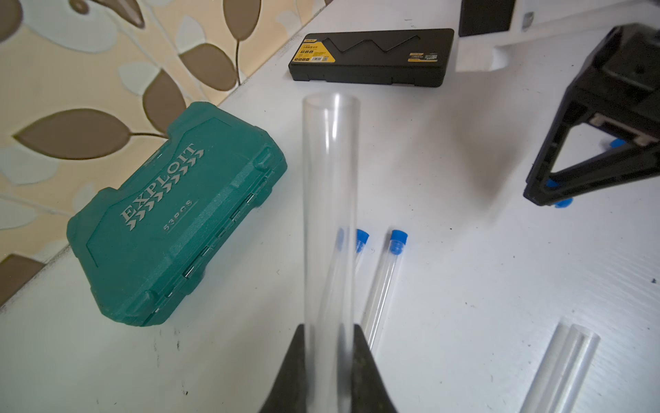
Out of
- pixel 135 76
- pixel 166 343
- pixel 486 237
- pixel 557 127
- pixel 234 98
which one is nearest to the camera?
pixel 557 127

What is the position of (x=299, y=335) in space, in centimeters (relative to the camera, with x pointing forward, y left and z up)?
(7.5, 1.0, -3.9)

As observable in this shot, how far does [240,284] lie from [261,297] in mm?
31

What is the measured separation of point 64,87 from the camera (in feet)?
0.982

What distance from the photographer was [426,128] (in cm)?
29.2

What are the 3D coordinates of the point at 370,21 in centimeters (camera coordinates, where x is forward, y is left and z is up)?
(42.9, -7.6, 32.1)

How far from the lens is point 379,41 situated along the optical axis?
353mm

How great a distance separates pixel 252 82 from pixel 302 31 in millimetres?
152

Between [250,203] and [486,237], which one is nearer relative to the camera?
[486,237]

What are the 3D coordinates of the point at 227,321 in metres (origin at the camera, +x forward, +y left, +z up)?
(0.241, 0.107, -0.113)

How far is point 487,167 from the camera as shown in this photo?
0.822ft

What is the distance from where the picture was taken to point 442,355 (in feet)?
0.617

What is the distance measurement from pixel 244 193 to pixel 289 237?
0.070 meters

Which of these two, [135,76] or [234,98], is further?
[234,98]

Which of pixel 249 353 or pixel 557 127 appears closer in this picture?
pixel 557 127

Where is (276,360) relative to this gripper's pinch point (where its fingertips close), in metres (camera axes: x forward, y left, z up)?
(0.119, 0.049, -0.084)

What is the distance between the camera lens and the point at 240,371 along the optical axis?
21.7 cm

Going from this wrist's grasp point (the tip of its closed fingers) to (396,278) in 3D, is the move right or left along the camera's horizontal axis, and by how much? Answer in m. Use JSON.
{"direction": "right", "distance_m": 0.064}

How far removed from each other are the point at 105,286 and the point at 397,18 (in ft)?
1.810

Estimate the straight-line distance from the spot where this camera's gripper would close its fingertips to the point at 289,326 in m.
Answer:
0.148

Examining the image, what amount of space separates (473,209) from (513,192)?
0.042m

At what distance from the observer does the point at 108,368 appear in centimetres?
24.8

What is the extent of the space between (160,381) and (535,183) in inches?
14.99

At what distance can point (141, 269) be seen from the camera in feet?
0.746

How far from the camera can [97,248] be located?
0.837 ft

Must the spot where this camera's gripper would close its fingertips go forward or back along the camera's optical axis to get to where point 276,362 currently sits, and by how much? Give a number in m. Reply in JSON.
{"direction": "forward", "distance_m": 0.118}

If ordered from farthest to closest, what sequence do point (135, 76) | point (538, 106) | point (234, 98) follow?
point (234, 98) → point (135, 76) → point (538, 106)
